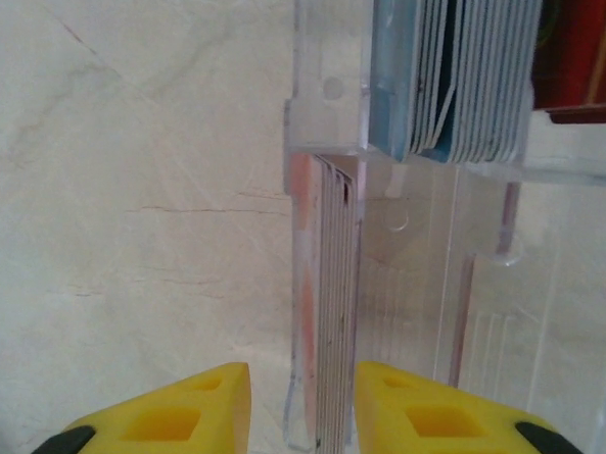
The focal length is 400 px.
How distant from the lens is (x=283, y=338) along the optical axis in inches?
6.34

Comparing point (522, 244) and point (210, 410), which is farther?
point (522, 244)

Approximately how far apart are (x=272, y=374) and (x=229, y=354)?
2.1cm

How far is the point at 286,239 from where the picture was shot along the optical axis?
0.150m

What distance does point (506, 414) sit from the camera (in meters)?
0.066

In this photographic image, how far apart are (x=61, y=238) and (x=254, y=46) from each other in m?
0.128

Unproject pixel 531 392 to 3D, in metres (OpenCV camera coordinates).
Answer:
(0.078, 0.056, 0.136)

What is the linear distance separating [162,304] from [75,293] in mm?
51

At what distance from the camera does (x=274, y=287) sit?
157 mm

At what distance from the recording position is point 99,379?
20.1 centimetres

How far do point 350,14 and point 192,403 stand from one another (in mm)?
117

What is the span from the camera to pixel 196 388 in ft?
0.252

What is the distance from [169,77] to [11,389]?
20.7cm

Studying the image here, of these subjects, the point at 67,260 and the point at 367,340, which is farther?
the point at 67,260

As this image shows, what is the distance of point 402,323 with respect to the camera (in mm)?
144

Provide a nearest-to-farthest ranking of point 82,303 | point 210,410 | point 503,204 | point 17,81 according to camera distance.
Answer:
point 210,410 → point 503,204 → point 17,81 → point 82,303

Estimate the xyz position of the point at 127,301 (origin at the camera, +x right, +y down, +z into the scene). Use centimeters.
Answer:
(-8.1, 3.4, 18.2)

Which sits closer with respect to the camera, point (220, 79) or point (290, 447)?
point (220, 79)

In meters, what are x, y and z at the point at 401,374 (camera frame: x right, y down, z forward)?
(0.020, 0.030, 0.081)

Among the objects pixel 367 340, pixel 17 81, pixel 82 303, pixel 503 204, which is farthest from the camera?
pixel 82 303

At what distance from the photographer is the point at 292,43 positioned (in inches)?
5.22

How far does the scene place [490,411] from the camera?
6.7 cm

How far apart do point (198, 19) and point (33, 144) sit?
9.9cm
